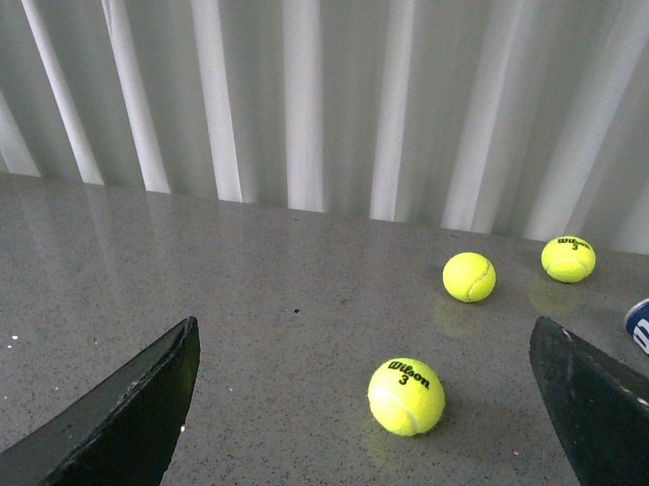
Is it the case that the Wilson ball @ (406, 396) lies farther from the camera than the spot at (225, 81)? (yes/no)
No

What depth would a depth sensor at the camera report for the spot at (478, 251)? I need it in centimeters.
66.6 cm

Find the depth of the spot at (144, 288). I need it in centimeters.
55.0 cm

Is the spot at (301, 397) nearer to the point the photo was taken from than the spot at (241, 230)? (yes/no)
Yes

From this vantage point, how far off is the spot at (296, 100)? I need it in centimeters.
66.4 cm

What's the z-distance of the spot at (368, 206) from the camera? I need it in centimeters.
74.2 cm

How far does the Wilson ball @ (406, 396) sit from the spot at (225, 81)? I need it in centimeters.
56.0 cm

